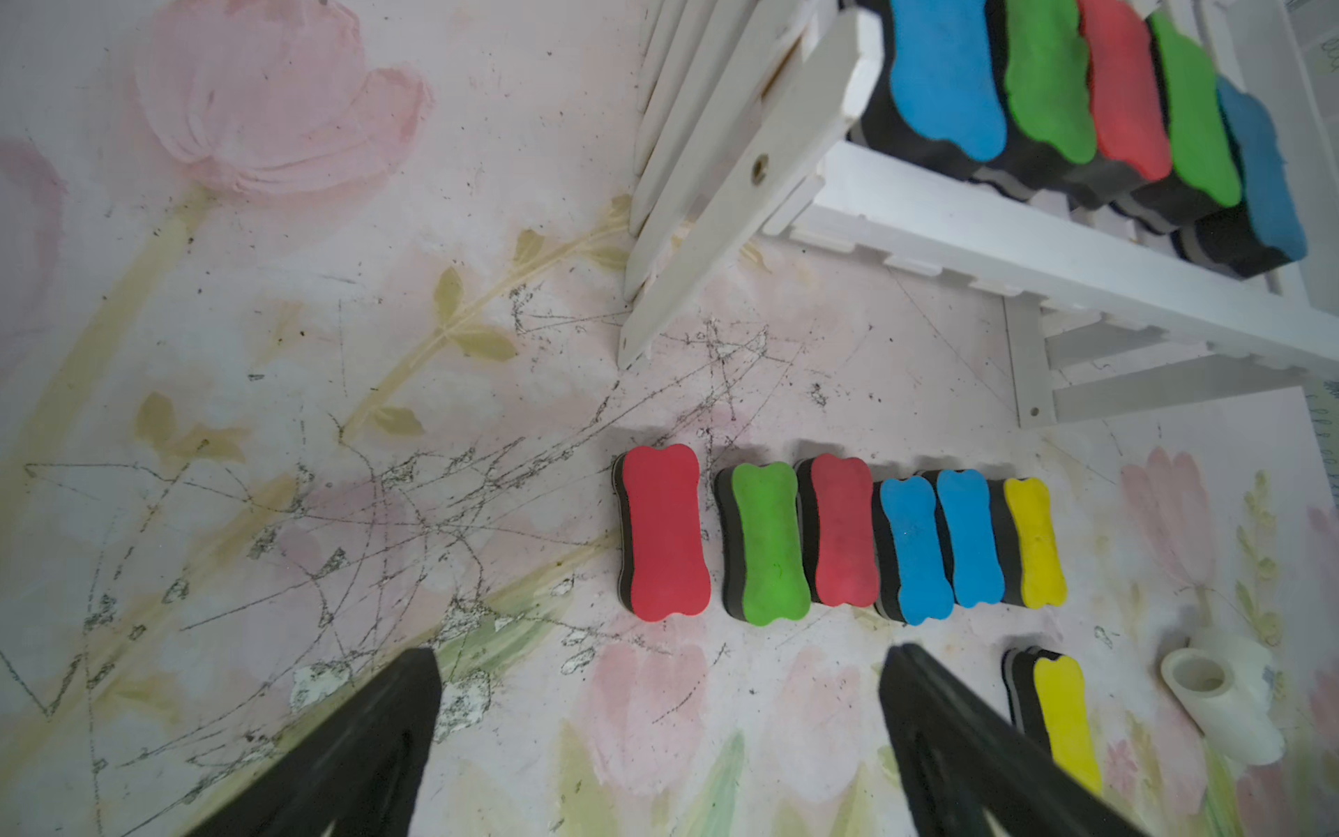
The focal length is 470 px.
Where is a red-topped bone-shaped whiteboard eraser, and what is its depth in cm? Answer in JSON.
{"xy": [662, 582], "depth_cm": 20.6}
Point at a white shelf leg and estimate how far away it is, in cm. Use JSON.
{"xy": [820, 106], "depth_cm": 9.2}
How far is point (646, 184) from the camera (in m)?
0.237
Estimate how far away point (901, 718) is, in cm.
9.2
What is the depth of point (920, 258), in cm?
13.1
